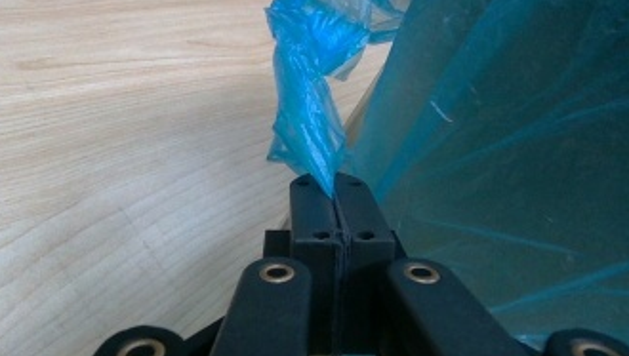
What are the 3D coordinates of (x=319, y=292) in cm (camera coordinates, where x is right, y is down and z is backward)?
(0.1, 2.3, -8.4)

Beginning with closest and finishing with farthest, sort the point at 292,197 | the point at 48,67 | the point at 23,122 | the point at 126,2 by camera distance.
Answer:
the point at 292,197, the point at 23,122, the point at 48,67, the point at 126,2

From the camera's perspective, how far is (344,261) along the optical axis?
0.274ft

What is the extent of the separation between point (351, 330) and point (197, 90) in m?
0.233

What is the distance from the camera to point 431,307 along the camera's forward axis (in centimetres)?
6.6

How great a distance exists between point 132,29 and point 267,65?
0.344 feet

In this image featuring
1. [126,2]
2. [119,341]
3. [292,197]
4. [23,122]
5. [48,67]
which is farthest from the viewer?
[126,2]

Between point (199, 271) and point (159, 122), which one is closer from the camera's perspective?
point (199, 271)

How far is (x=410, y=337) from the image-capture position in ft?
0.211

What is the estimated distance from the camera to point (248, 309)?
0.210 feet

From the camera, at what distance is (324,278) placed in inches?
3.29

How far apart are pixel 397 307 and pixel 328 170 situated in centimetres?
5.1

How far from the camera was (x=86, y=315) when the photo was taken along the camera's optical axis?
0.167m

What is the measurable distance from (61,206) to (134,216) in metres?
0.033

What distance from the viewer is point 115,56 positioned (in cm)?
26.2

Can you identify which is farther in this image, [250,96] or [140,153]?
[250,96]

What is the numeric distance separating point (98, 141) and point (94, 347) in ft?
0.360

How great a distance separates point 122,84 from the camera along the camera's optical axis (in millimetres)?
251

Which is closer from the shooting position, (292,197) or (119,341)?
(119,341)

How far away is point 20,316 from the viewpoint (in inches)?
6.08

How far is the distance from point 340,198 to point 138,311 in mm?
124

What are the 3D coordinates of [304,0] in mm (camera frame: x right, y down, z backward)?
(-4, -57, -134)

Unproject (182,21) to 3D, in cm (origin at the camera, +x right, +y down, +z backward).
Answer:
(-10.2, -12.0, -31.6)
